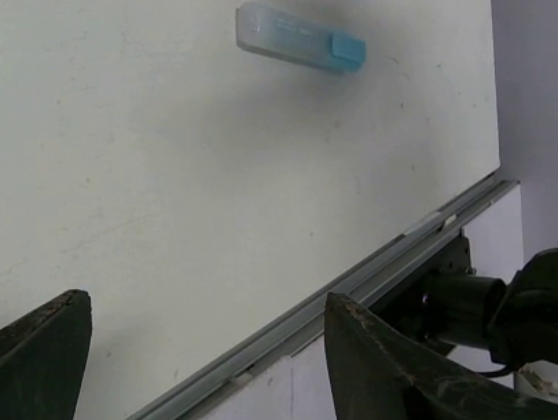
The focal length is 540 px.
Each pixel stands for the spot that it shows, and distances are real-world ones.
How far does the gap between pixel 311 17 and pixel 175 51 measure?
0.125m

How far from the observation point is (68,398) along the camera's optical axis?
0.123 m

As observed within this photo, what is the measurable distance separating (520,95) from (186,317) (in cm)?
54.8

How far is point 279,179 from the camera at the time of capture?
344 millimetres

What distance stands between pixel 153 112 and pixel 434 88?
33.2 centimetres

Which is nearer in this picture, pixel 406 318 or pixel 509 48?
pixel 406 318

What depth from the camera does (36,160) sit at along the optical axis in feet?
0.716

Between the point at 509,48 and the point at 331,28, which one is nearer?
the point at 331,28

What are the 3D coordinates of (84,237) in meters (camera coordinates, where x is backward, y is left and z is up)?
(-0.236, 0.088, -0.012)

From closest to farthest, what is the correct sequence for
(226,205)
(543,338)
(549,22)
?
(226,205), (543,338), (549,22)

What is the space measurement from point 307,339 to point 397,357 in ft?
0.913

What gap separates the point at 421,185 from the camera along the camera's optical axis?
50.5 centimetres

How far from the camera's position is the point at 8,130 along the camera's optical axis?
0.686ft

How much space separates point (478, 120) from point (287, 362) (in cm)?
38.5

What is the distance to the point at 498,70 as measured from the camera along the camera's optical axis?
2.231 feet

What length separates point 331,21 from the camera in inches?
15.20

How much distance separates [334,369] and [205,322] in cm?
17.5

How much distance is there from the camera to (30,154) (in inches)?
8.53

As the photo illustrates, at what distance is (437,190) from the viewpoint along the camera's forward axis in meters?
0.532

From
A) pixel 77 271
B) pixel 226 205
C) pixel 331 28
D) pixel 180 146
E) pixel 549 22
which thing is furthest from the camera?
pixel 549 22

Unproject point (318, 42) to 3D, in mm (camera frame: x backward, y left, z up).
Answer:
(-351, -24, 105)

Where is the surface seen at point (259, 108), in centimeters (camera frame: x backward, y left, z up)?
(-32.8, 1.3, 6.1)

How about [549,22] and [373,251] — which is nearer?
[373,251]
